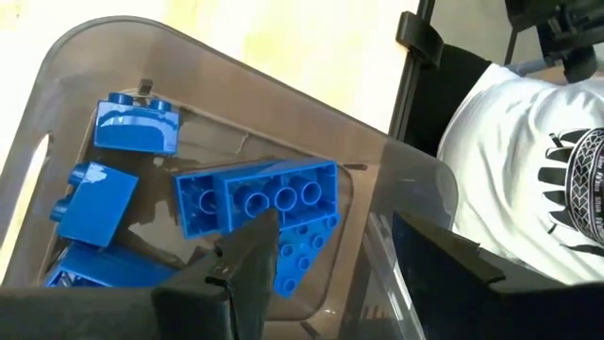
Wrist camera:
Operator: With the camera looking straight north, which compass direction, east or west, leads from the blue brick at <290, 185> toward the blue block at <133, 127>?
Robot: west
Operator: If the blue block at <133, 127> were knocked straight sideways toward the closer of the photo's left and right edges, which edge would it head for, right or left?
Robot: left
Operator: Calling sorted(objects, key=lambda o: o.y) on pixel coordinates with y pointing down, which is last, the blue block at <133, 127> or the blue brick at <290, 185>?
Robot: the blue brick
